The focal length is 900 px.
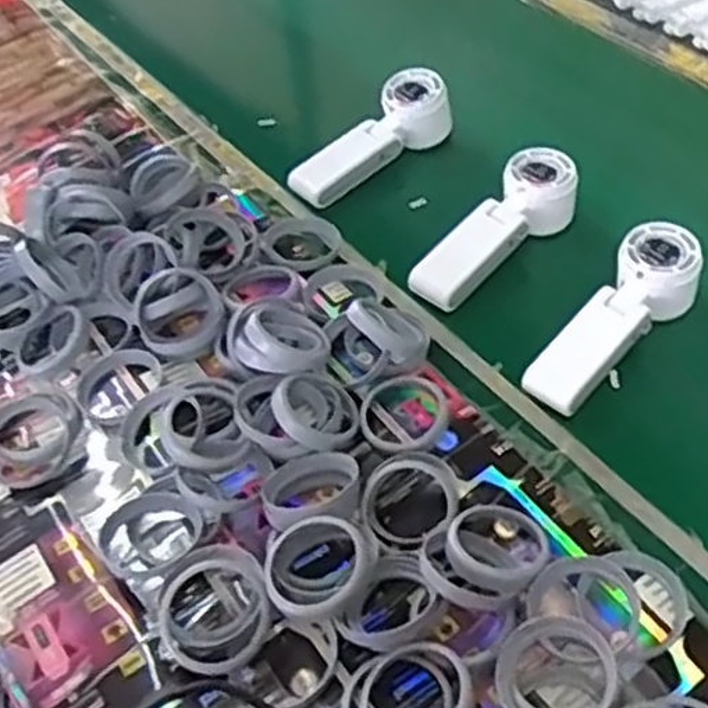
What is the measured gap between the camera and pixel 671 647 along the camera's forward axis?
47.2 cm

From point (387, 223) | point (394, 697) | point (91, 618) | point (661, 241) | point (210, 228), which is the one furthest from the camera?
point (387, 223)

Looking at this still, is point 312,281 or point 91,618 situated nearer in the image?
point 91,618

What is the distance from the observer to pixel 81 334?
683 millimetres

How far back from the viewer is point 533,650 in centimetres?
48.9

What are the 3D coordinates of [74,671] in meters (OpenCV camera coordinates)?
(-0.155, 0.177, 0.525)

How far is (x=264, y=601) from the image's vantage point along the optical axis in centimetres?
51.3

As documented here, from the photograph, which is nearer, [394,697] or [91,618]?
[394,697]

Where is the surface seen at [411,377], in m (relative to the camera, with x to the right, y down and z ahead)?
(0.040, 0.016, 0.619)

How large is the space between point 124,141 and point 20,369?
0.31m

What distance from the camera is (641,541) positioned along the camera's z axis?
1.702 feet

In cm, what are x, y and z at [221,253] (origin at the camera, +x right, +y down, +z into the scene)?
(-10.6, -8.2, 74.4)

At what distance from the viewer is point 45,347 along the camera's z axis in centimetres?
70.5

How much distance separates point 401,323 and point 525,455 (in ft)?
0.42

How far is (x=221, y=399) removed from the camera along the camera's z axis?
62.9 centimetres

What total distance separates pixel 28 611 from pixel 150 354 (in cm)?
19.5

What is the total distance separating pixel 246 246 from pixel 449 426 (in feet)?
0.81

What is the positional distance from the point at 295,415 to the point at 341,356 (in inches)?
2.51

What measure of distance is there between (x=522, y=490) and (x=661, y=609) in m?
0.11

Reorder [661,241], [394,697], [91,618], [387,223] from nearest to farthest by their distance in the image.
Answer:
[394,697] < [91,618] < [661,241] < [387,223]

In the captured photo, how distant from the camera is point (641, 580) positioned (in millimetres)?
500

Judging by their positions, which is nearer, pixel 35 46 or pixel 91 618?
pixel 91 618

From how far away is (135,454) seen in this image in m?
0.62
